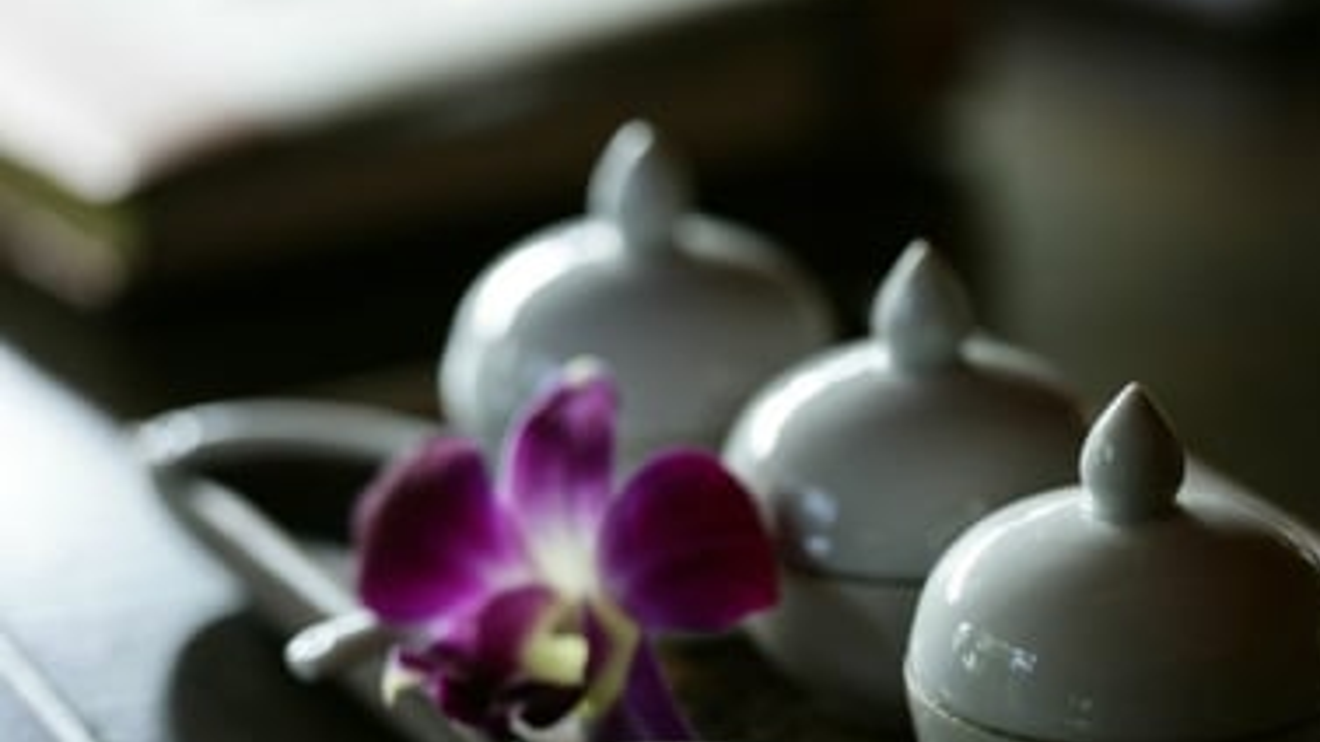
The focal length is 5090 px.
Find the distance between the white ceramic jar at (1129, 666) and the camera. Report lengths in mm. Roughly 669 mm.
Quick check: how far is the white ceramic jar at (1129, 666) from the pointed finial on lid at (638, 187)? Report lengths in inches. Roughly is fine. Just about 7 in.
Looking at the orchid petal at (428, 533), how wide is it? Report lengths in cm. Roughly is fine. 3 cm, roughly.
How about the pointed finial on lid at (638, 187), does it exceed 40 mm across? no
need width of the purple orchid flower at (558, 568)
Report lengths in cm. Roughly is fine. My estimate is 6 cm.
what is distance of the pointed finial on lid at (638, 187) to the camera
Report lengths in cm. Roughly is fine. I'd say 82 cm.
